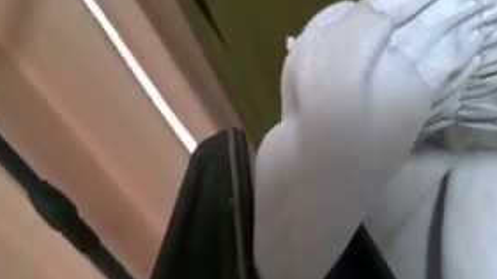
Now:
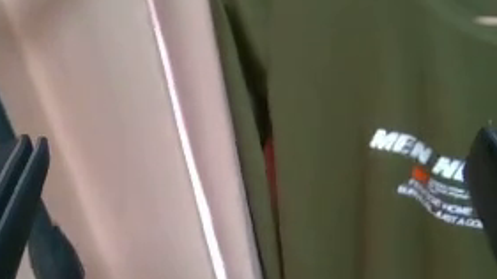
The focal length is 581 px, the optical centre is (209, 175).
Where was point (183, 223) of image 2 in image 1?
[178, 159]
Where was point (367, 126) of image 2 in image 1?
[278, 46]
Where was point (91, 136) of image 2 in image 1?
[85, 110]
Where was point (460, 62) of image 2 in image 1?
out of view
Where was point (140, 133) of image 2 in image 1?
[118, 98]
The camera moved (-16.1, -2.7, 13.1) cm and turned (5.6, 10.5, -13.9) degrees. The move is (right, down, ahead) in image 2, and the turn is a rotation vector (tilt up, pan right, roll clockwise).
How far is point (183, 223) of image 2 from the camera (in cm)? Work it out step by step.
Same point in image 1: (178, 159)
Lens distortion: small
Without the rotation = (178, 159) rotated by (-5.6, -10.5, 13.9) degrees = (68, 195)
Parallax in x = 68 - 183 = -115 px
Pixels from centre = 68 - 209 = -141 px
Depth = (focal length * move right - pixels from centre * move ahead) / parallax = (581 * (-16.1) - (-141) * 13.1) / (-115) = (-9354.1 - (-1847.1)) / (-115) = -7507 / (-115) = 65.3 cm
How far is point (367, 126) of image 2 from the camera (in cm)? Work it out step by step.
Same point in image 1: (278, 46)
Lens distortion: small
Without the rotation = (278, 46) rotated by (-5.6, -10.5, 13.9) degrees = (193, 112)
Parallax in x = 193 - 367 = -174 px
Pixels from centre = 193 - 209 = -16 px
Depth = (focal length * move right - pixels from centre * move ahead) / parallax = (581 * (-16.1) - (-16) * 13.1) / (-174) = (-9354.1 - (-209.6)) / (-174) = -9144.5 / (-174) = 52.6 cm
